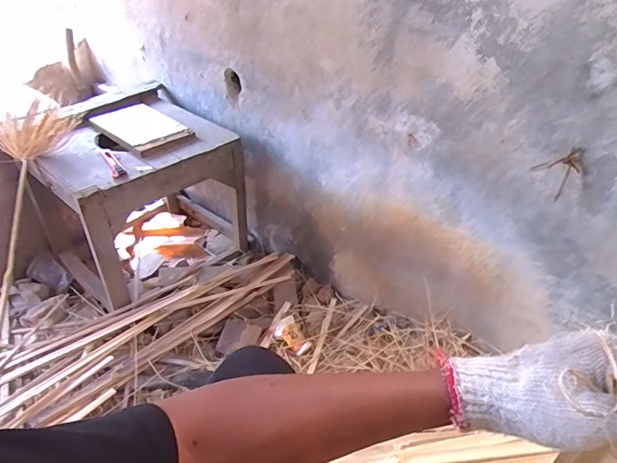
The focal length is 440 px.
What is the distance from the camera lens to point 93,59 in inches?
73.48

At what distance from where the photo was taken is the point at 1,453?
25.2 centimetres

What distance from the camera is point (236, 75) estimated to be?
1177mm

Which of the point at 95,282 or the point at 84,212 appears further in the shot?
the point at 95,282

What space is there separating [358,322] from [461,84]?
0.668 meters

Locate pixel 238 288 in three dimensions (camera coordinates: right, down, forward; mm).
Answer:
(-198, 161, 1243)

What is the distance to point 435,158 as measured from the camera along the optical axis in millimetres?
863

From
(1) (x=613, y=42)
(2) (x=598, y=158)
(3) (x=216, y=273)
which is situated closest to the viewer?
(1) (x=613, y=42)

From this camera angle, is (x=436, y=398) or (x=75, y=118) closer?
(x=436, y=398)

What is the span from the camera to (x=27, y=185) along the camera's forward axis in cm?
122.9

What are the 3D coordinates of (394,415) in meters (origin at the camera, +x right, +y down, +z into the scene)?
(0.061, 0.131, 0.312)

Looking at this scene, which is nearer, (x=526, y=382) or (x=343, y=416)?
(x=526, y=382)

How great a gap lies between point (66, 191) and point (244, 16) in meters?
0.593

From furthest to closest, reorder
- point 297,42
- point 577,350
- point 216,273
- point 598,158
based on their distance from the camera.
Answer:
point 216,273 > point 297,42 > point 598,158 > point 577,350

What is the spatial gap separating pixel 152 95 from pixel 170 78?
8.7 centimetres

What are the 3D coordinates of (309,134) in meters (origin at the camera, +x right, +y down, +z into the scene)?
(0.003, -0.237, 1.069)

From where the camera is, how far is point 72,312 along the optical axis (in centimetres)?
124.3

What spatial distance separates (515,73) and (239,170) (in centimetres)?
73.1

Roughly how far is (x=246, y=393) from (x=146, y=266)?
123.5 centimetres

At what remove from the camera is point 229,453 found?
1.033ft

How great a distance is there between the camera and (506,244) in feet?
2.806

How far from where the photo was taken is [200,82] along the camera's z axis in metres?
1.306

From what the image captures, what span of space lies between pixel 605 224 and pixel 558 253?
0.324 feet
